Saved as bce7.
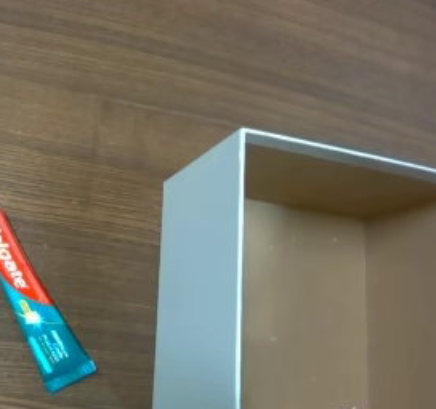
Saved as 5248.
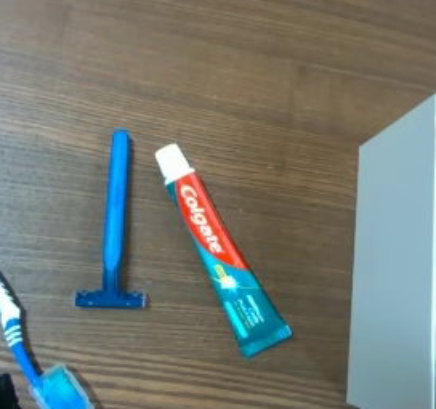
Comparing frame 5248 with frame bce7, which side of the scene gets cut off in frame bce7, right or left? left
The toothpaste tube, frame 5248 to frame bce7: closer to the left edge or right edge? left edge
